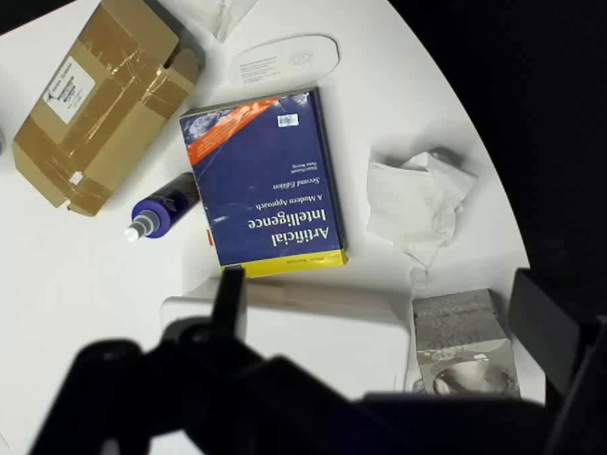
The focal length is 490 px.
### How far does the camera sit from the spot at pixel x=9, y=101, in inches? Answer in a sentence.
The spot at pixel x=9, y=101 appears at a camera distance of 27.9 inches.

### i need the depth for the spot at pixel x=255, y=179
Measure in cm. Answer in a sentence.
The spot at pixel x=255, y=179 is at a depth of 67.5 centimetres.

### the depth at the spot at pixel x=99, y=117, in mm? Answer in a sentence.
The spot at pixel x=99, y=117 sits 628 millimetres from the camera.

